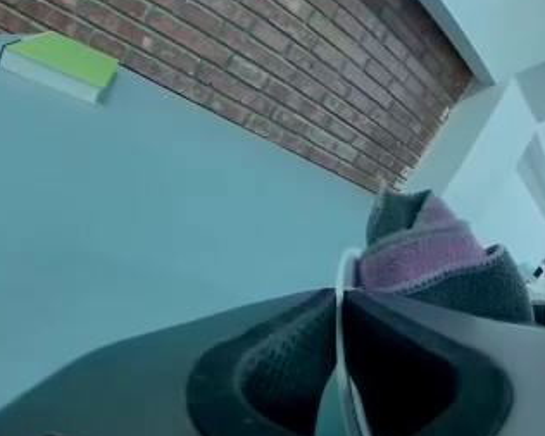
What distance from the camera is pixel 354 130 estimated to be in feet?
2.729

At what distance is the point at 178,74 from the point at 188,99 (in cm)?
7.1

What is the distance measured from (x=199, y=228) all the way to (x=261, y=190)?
0.606 ft

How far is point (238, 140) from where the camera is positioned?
0.637 m

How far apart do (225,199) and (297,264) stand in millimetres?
132

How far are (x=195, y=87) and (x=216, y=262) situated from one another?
0.587 meters

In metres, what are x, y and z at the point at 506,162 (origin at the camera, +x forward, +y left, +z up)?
(0.847, -1.028, 0.201)

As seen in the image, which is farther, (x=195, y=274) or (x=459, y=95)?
(x=459, y=95)

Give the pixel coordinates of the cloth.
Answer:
[433, 262]

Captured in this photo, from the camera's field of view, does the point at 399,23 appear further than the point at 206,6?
Yes

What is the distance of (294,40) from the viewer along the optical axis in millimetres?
632

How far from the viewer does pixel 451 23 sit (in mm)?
556

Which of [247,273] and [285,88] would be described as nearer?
[247,273]

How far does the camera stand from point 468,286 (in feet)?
0.322

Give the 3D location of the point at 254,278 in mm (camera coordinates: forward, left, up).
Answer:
(271, 19, -61)

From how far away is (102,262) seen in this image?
18.9 cm

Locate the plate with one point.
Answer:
[340,371]

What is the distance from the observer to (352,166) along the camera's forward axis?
0.913 m

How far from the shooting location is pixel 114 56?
578 mm
